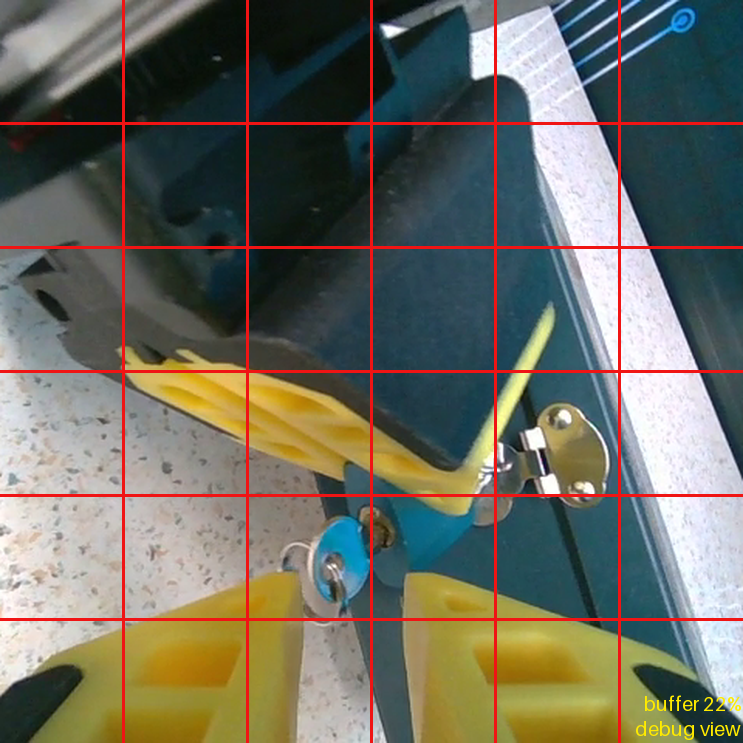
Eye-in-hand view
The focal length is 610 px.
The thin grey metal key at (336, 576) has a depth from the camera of 0.100 m.
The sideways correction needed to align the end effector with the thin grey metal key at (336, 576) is 0.003 m left.
